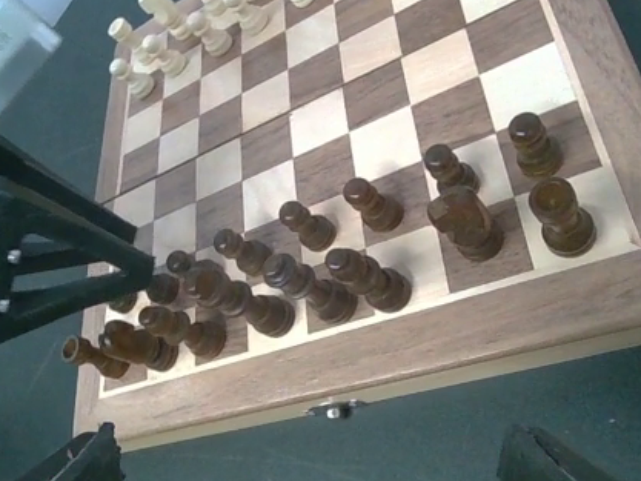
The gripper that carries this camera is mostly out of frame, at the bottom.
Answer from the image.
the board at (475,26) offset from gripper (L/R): Right by 70 mm.
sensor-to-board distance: 252 mm.
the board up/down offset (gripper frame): Up by 47 mm.
